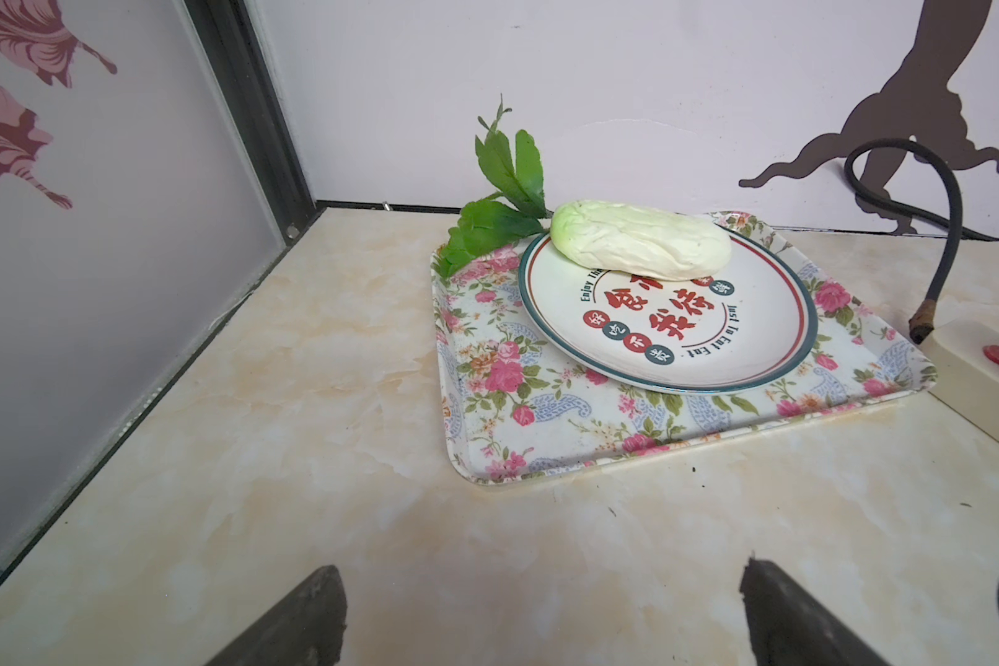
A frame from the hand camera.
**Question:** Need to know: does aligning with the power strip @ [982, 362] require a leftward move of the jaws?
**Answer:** No.

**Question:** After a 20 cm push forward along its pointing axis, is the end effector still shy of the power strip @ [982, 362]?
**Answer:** No.

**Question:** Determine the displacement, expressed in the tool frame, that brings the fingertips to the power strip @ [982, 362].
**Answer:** 25.7 cm right, 2.2 cm down, 15.0 cm forward.

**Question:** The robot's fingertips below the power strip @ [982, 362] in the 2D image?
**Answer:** Yes.

